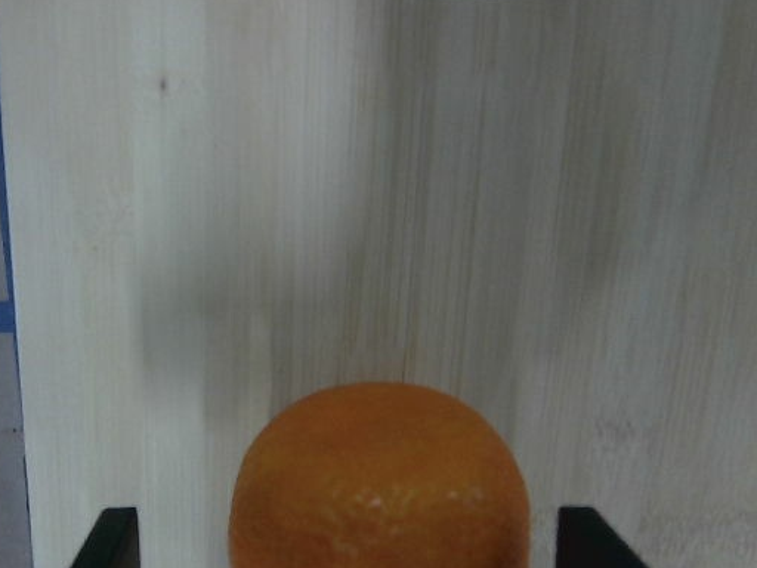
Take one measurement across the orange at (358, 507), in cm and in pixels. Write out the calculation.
Physical size ≈ 6.7 cm
Endpoints: (232, 507), (528, 507)
Size in pixels = 528 - 232 = 296 px
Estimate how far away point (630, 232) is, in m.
0.191
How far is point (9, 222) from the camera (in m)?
0.191
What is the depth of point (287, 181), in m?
0.188
